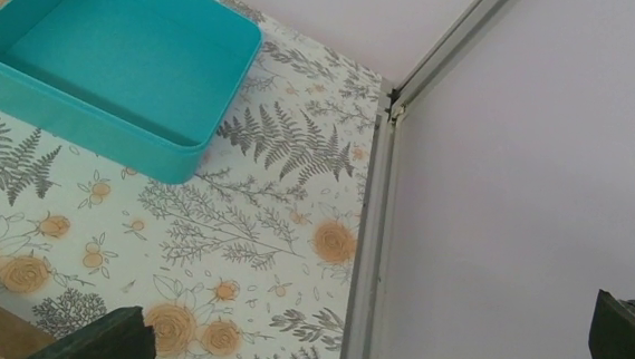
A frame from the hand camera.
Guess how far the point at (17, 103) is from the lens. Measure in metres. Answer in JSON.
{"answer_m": 0.397}
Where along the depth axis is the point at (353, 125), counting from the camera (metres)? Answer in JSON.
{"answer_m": 0.577}
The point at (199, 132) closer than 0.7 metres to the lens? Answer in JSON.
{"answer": true}
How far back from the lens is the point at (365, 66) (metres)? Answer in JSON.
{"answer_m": 0.658}
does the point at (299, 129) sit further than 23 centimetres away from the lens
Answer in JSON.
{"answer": true}
